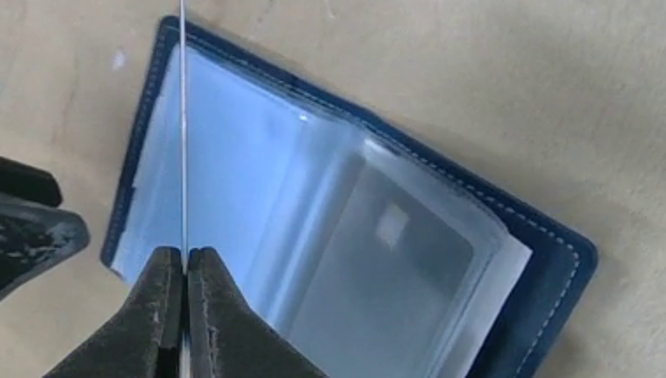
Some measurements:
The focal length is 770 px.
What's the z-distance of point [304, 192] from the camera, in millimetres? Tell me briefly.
Close to 232 millimeters.
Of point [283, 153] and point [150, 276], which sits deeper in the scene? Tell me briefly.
Point [283, 153] is deeper.
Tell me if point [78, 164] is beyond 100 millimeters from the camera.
yep
